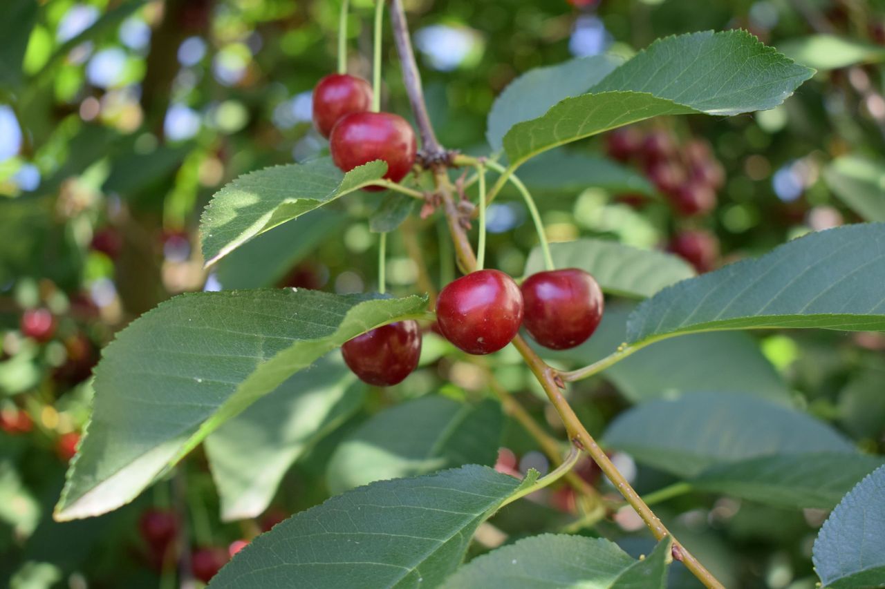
Work out how long the large green leaf near (x=201, y=377) is.
a: 5.0 centimetres
b: 9.1 centimetres
c: 2.8 centimetres
b
Judging by the image, how wide do you think the red cherry near (x=480, y=311) is? I need it in centimetres.
2.0 centimetres.
